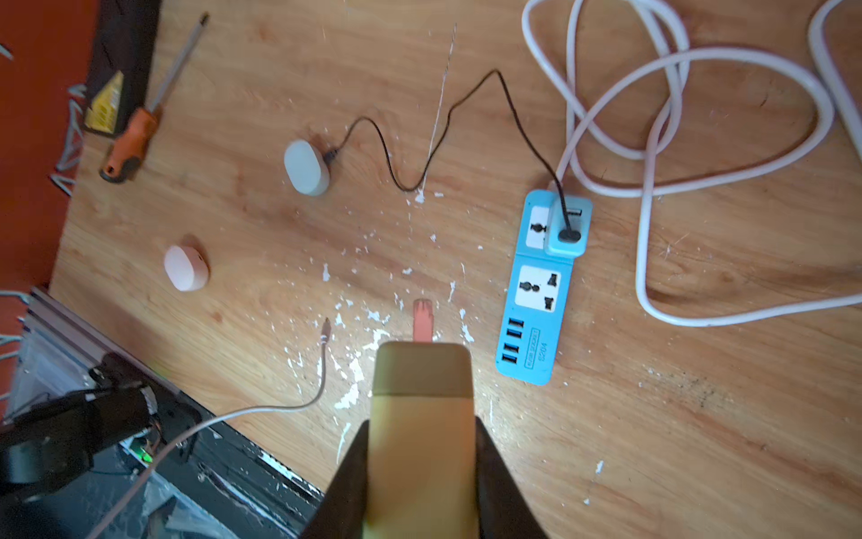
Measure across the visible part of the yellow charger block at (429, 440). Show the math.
Real size ≈ 2.6 cm
Edge pixels: (368, 440), (475, 440)
Size in pixels = 475 − 368 = 107 px
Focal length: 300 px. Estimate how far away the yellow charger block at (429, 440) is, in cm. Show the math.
Distance from the camera = focal length × real size ÷ size in pixels = 300 × 2.6 ÷ 107 = 7.3 cm
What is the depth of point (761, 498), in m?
0.249
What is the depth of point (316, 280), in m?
0.365
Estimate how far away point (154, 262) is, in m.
0.439
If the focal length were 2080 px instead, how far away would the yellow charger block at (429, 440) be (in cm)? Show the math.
Distance from the camera = focal length × real size ÷ size in pixels = 2080 × 2.6 ÷ 107 = 50.5 cm
